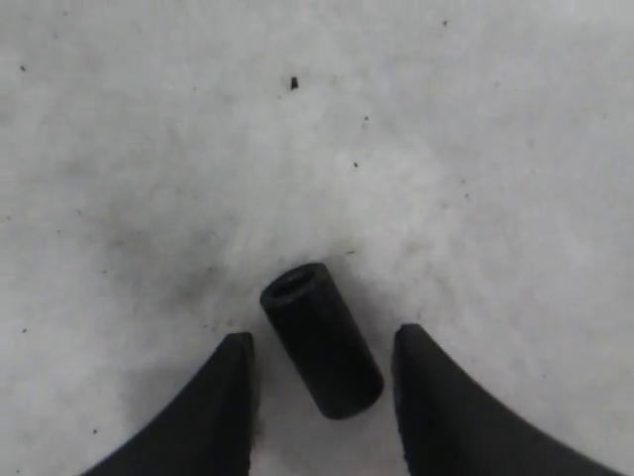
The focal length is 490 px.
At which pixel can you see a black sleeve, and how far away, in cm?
[322, 340], 11.2 cm

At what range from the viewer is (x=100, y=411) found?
0.130m

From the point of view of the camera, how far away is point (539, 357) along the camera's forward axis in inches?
5.53

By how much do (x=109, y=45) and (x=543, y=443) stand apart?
11.3 cm

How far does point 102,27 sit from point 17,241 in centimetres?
5.4

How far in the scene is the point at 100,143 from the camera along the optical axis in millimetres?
113

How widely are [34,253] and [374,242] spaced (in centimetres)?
8.4

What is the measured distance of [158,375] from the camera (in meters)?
0.129

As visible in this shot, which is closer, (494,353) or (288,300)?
(288,300)

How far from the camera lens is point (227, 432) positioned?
0.087 m

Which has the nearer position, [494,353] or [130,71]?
[130,71]

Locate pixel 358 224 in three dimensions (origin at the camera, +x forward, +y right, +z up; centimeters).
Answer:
(12.5, 1.0, -0.2)

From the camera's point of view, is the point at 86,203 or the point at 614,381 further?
the point at 614,381

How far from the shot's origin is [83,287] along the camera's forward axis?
121 mm

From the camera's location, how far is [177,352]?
12.8cm

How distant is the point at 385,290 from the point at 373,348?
0.018 meters

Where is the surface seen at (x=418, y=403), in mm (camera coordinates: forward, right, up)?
(97, 20, -37)

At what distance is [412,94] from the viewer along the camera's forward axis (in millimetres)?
118
